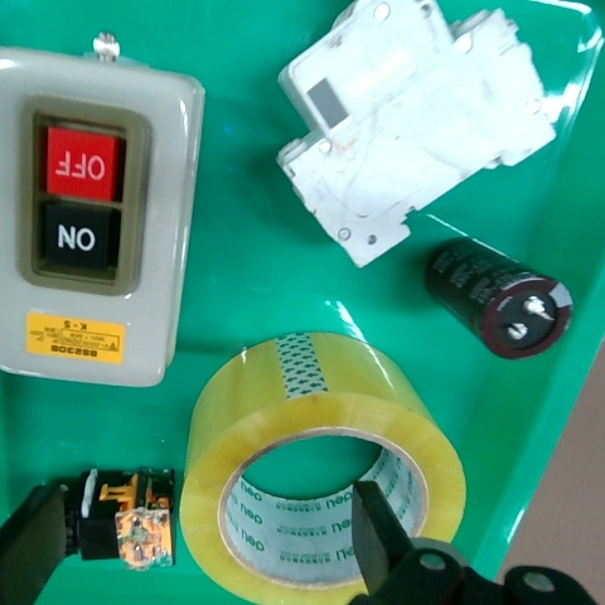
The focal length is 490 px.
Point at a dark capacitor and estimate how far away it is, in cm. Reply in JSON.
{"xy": [499, 300], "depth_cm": 15.6}
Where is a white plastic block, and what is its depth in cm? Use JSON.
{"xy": [415, 116], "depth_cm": 14.7}
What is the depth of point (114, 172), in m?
0.135
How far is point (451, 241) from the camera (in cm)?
19.7
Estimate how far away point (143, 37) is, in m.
0.167
